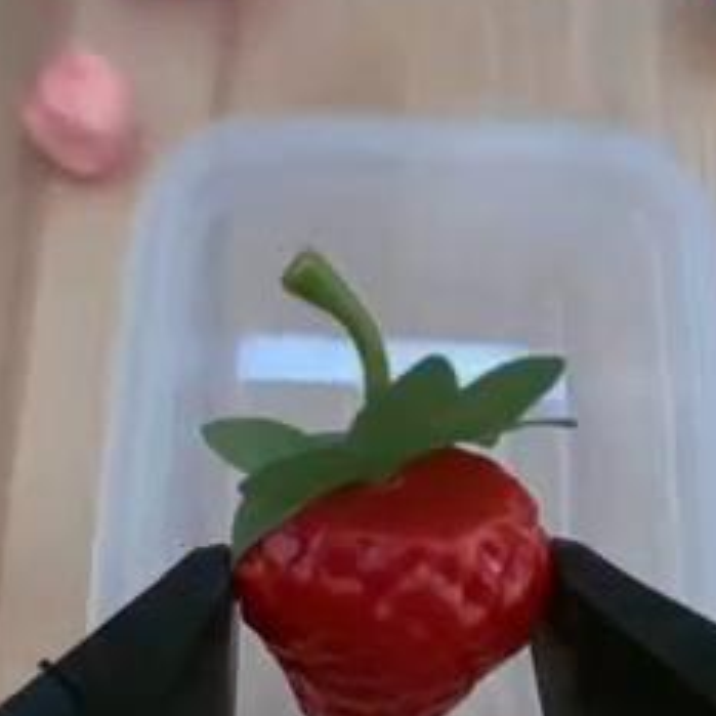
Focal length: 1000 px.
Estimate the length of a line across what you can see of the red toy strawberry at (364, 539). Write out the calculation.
Real size ≈ 3.9 cm
Opposite edges: (297, 694), (443, 359)
Size in pixels = √((443 - 297)² + (694 - 359)²) = 365 px
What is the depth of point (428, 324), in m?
0.255
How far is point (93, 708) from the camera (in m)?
0.068
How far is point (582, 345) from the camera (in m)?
0.253
